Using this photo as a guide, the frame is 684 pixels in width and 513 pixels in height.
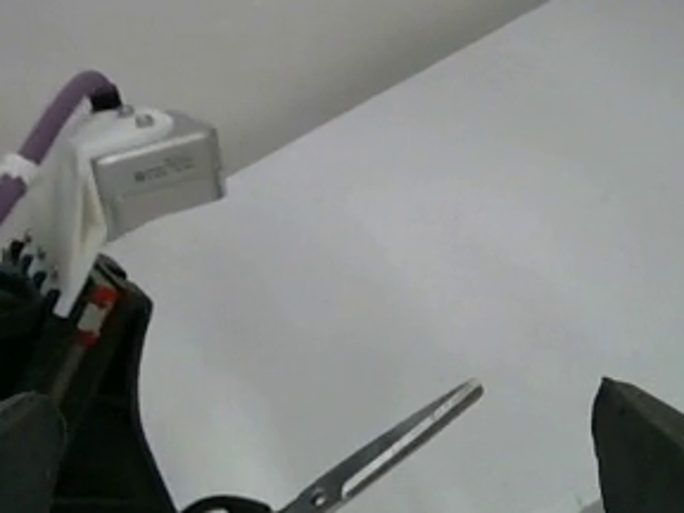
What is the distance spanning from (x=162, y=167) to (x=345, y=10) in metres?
0.527

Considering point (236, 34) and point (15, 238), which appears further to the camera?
point (236, 34)

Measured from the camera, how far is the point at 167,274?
718mm

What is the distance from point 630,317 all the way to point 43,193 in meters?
0.350

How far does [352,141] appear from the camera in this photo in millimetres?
754

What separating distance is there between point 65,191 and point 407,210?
0.403 meters

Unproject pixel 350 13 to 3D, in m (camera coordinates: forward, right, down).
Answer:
(0.786, 0.007, -0.201)

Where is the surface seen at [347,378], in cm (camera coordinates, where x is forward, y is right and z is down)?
(57.1, 0.4, 7.5)

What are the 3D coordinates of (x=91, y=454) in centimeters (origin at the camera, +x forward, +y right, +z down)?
(32.4, -8.7, 6.9)

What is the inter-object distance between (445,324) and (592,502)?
10.59 inches

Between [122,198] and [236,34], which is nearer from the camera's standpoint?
[122,198]

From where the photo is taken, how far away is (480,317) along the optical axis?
0.569 m

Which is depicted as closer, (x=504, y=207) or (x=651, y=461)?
(x=651, y=461)

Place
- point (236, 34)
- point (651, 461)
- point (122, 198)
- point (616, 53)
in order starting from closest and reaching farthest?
1. point (651, 461)
2. point (122, 198)
3. point (616, 53)
4. point (236, 34)

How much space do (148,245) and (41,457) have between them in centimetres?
62.5

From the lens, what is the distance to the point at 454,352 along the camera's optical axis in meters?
0.556

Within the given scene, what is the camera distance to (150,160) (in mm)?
287

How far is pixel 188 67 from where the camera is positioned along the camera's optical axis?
0.767 m

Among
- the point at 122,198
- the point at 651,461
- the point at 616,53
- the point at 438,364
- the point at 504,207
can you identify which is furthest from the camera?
the point at 616,53

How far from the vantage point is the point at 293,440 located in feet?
1.813

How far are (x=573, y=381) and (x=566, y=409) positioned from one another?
0.019 meters

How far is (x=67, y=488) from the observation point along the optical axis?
1.062 feet

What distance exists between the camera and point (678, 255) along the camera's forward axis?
0.546 meters
